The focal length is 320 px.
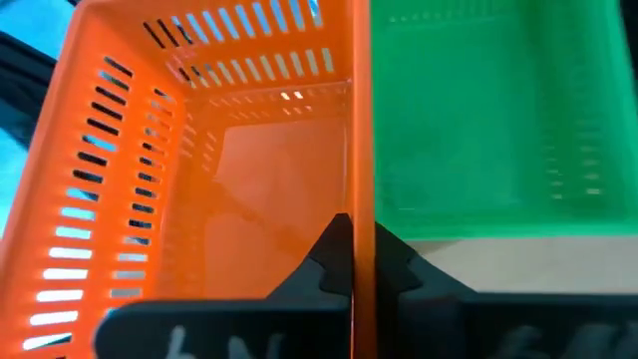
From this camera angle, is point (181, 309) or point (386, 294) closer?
point (181, 309)

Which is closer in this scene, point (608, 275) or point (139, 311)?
point (139, 311)

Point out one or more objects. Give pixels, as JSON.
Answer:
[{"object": "green basket", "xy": [488, 120]}]

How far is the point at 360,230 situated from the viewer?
85 millimetres

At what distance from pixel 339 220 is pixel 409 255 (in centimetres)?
3.0

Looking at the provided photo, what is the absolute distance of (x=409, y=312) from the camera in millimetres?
55

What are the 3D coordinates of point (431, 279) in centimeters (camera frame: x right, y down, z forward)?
(2.3, 2.0, 6.4)

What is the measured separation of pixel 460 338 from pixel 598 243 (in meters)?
0.380

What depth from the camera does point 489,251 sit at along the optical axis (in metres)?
0.330

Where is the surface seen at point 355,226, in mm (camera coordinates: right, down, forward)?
(10, 13, 86)

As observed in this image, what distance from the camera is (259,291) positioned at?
173 mm

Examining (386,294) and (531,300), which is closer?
(531,300)

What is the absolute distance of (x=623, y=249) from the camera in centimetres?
30.8

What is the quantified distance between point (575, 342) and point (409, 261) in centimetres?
3.8

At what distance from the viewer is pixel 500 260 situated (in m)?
0.327

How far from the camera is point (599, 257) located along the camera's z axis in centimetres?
31.1

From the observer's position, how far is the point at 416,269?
0.068m
